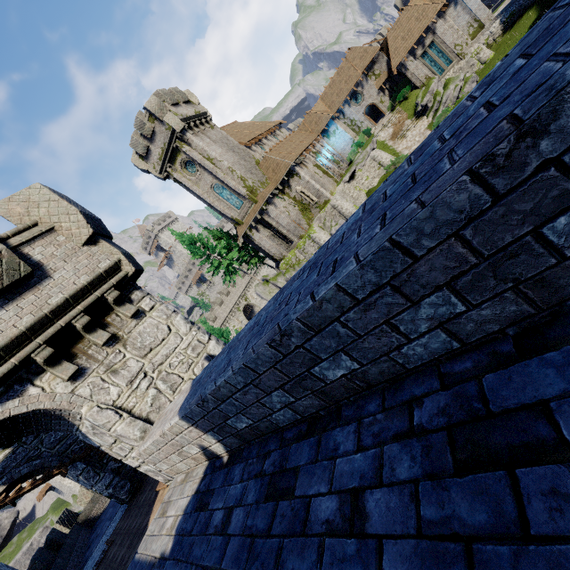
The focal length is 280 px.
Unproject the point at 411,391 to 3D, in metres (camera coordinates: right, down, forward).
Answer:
(0.95, 0.80, 2.14)

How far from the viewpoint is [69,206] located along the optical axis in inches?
297

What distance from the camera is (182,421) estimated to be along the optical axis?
418 cm

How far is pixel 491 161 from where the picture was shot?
1.27m

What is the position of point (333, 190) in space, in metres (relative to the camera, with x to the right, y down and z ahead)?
(5.69, -11.13, 33.44)

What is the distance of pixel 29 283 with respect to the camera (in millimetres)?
6492

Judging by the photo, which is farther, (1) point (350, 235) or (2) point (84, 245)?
(2) point (84, 245)

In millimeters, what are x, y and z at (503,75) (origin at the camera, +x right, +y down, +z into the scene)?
(1185, -1137, 1545)

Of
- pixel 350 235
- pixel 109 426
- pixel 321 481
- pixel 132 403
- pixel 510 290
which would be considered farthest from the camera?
pixel 132 403

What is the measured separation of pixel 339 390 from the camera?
2.62 metres

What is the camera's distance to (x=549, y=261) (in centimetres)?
145

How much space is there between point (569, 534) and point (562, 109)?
1.63 metres

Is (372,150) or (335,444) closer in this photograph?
(335,444)

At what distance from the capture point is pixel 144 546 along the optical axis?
5.16 meters

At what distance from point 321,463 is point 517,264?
7.02ft

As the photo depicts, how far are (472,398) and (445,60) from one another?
45229mm

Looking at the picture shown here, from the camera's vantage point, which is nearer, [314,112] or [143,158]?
[143,158]

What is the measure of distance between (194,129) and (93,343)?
29.3 metres

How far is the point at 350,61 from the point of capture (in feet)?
127

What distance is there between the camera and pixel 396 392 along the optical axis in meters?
2.26

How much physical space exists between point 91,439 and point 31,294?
3.81m

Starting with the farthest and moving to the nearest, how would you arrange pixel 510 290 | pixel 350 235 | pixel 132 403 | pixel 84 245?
pixel 84 245, pixel 132 403, pixel 350 235, pixel 510 290

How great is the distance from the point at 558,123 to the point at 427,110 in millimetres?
39926
